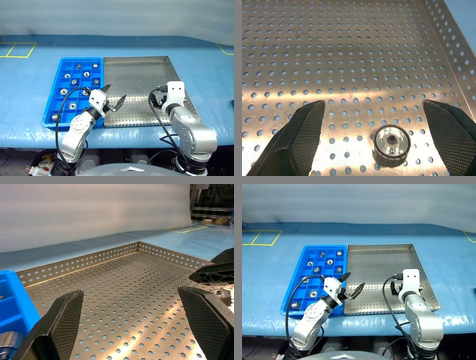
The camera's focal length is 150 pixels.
- How far is the lone roller @ column 221, row 294 from where the picture was taken? Answer in cm.
- Approx. 26.0 centimetres.
- Tell me the distance from the viewpoint to point column 60, row 318. Answer in cm.
- Approx. 6.8 centimetres.
- I need the actual distance from point column 173, row 280 to the lone roller @ column 221, row 294, not the on-screen one. Answer in cm.
- Approx. 10.8 centimetres.
- How far is point column 150, row 245 from me, looking through this camera? Answer in cm.
- Approx. 48.5 centimetres.
- Distance to point column 173, row 280 exceeds distance to point column 123, row 321 by how much? Answer in cm.
- Approx. 12.0 centimetres.
- What is the distance between the camera and point column 124, row 283? Answer in cm.
- Approx. 33.5 centimetres.
- Let me check the distance from point column 124, row 283 to point column 150, row 245. Answer in cm.
- Approx. 21.3 centimetres.
- Estimate the distance between the camera and point column 92, row 338. Answer in cm.
- Approx. 20.2 centimetres.
